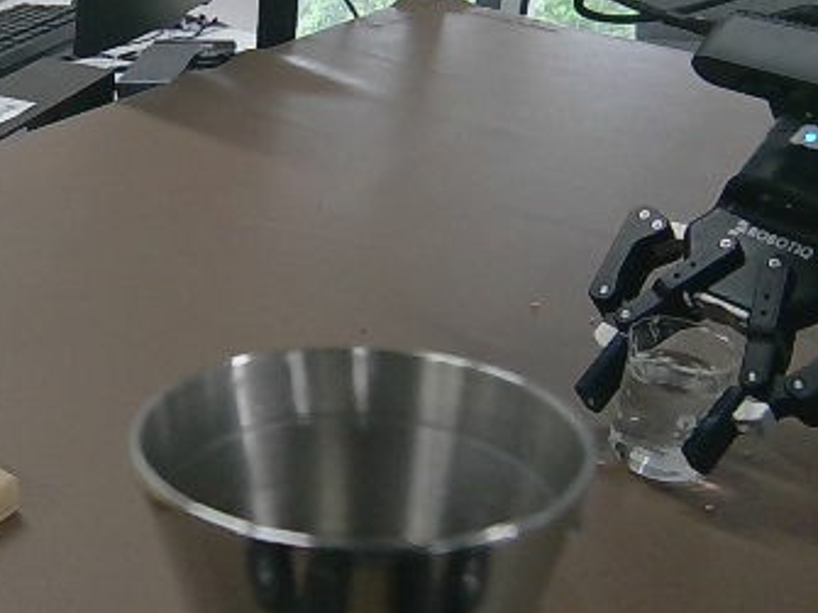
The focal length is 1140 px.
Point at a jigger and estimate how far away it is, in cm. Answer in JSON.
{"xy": [367, 504], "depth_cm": 21.9}
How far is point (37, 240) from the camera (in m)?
0.696
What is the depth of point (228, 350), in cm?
59.5
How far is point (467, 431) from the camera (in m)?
0.216
